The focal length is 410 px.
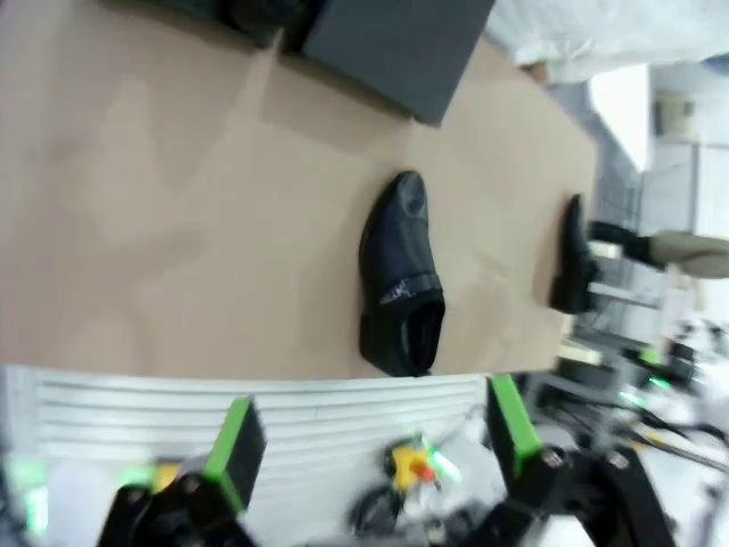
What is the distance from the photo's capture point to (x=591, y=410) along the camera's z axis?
2527mm

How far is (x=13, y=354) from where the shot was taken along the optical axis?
30.2 centimetres

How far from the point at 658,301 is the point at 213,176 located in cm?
259.3

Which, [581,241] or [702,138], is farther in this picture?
[702,138]

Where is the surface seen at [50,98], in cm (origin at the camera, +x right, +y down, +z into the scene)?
(-29.8, -17.2, 28.2)

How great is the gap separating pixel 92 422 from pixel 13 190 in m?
0.359

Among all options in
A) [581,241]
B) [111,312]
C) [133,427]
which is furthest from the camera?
[581,241]

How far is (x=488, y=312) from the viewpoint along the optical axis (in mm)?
742

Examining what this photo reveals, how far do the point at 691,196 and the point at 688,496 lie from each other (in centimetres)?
259.6

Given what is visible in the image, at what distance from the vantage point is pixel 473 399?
101.1 centimetres

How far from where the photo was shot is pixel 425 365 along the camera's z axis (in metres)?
0.526

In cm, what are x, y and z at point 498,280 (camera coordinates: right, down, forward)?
(24.8, 0.1, 74.7)

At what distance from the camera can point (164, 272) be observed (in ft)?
1.291

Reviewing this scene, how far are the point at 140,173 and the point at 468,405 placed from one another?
0.910m

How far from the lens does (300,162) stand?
463 mm

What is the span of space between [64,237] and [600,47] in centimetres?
89.2

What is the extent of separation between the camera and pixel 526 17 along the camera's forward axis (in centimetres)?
59.2

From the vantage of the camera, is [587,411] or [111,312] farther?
[587,411]

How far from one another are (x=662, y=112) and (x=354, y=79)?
15.138 ft

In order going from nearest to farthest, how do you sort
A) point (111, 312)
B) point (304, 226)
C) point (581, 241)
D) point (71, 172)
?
point (71, 172) < point (111, 312) < point (304, 226) < point (581, 241)

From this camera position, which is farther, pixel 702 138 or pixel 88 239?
pixel 702 138

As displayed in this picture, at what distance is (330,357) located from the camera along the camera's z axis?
1.787 ft

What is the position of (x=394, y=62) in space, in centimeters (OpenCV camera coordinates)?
(3.3, -24.9, 42.8)
